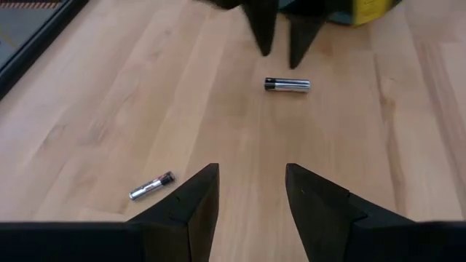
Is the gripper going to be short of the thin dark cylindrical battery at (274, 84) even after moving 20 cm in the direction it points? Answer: No.
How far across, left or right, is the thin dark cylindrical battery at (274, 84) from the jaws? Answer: Right by 3.3 cm.
